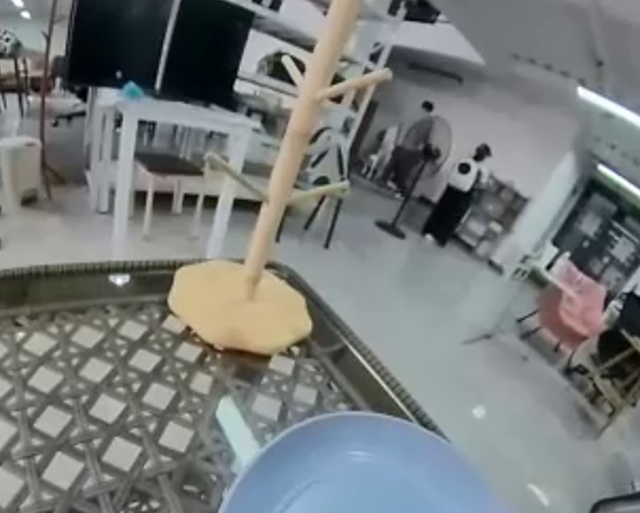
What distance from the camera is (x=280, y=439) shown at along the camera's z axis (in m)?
0.17

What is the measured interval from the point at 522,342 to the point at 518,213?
2929 mm

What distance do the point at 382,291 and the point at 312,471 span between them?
218.2 cm

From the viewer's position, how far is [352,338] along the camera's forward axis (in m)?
0.37

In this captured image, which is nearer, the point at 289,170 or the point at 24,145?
the point at 289,170

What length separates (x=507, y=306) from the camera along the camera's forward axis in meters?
3.53

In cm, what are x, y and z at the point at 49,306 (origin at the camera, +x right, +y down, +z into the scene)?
(-24.8, 3.0, 23.4)

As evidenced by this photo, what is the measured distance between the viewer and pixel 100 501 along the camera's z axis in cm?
12.1

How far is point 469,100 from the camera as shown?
5.31 metres

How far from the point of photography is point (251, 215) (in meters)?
2.59

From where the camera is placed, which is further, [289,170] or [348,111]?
[348,111]

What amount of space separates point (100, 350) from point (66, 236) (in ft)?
5.53

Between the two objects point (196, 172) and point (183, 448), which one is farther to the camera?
point (196, 172)

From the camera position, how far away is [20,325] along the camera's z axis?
202mm

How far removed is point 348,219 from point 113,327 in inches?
135.68

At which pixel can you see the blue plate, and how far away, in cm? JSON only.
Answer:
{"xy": [376, 484], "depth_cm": 19.8}

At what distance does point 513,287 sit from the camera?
4.50 metres

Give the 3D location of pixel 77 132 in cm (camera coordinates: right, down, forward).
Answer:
(-235.5, -145.0, 281.4)
